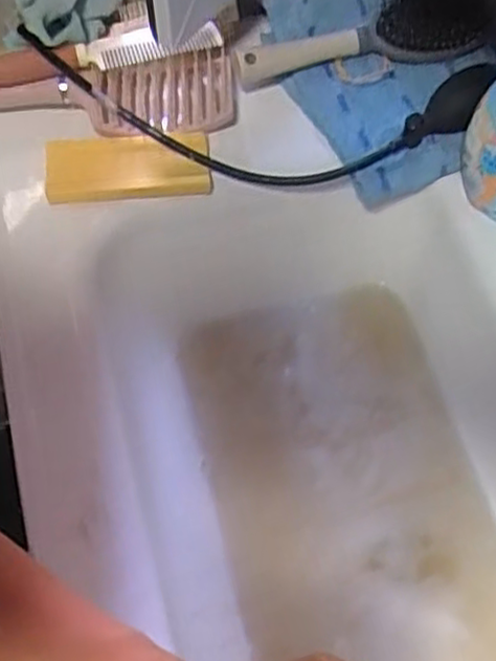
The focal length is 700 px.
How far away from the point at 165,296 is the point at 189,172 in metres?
0.108

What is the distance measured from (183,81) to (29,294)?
24.7 cm

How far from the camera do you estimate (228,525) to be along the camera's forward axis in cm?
56.7

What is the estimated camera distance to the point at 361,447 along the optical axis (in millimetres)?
602

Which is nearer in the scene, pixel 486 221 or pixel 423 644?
pixel 423 644

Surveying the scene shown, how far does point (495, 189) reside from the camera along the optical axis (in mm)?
568

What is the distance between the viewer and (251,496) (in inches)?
22.87

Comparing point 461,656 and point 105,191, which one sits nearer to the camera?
point 461,656

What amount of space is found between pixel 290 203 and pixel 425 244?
0.423 ft

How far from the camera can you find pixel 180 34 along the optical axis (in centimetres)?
60.7

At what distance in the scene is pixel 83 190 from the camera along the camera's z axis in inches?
24.55

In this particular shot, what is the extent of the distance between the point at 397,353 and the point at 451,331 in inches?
2.04

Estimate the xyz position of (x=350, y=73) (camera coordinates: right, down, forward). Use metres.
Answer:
(0.092, -0.228, 0.651)

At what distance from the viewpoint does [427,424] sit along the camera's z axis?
60.1 cm

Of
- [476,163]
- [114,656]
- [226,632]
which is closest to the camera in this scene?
[114,656]

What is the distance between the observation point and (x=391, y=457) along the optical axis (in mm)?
595

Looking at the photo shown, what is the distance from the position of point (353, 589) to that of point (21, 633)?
0.331 m

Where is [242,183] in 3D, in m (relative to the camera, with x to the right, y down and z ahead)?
(-0.005, -0.128, 0.631)

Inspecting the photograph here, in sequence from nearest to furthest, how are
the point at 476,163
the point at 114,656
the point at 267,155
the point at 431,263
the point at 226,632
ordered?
the point at 114,656 → the point at 226,632 → the point at 476,163 → the point at 431,263 → the point at 267,155

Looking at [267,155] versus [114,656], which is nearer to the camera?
[114,656]

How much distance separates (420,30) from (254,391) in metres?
0.358

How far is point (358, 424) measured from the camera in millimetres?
610

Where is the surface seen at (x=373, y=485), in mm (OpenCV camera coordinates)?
(107, 132, 586)
